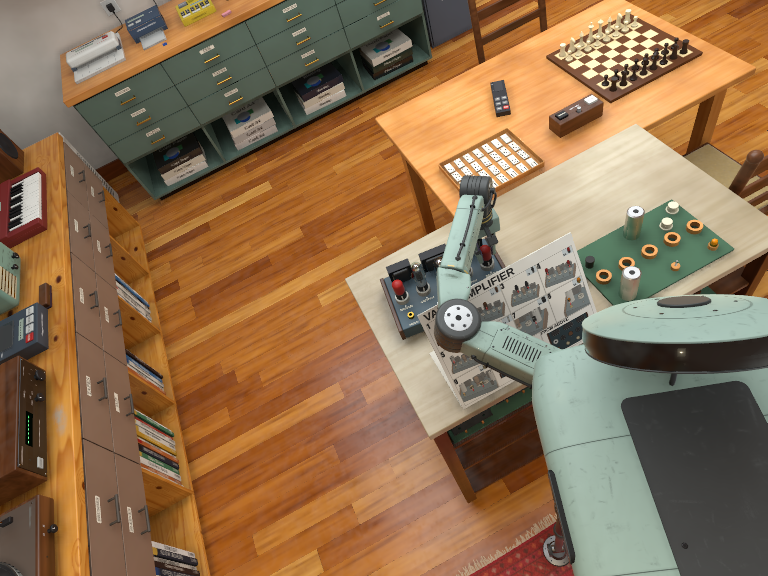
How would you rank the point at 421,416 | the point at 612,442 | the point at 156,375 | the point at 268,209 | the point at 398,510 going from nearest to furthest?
1. the point at 612,442
2. the point at 421,416
3. the point at 398,510
4. the point at 156,375
5. the point at 268,209

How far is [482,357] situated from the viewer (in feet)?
3.53

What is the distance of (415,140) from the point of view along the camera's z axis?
2.08m

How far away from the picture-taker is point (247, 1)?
2.92m

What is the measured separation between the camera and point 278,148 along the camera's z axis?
11.561 ft

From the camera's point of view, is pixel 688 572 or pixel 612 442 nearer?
pixel 688 572

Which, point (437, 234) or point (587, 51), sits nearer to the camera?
point (437, 234)

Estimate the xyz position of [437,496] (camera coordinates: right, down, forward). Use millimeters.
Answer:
(206, 804, 2011)

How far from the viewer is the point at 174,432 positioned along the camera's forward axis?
7.851 feet

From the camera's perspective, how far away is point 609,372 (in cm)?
76.5

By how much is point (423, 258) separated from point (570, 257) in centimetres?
41.7

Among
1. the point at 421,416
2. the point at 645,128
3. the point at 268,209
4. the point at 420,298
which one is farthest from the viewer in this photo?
the point at 268,209

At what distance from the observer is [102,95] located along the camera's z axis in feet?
9.38

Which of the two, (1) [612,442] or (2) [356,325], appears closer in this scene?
(1) [612,442]

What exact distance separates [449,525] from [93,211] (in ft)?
7.50

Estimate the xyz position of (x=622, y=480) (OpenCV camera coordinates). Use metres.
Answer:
(0.313, 0.252, 0.683)

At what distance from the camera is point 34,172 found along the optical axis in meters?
2.49

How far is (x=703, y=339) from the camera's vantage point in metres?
0.55

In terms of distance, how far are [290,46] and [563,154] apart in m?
1.98

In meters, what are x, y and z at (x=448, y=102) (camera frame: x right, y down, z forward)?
(0.267, -0.769, 2.161)

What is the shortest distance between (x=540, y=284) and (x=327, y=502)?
1351 mm

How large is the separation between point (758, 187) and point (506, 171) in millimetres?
767

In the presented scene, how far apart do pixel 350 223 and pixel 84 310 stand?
1407 mm
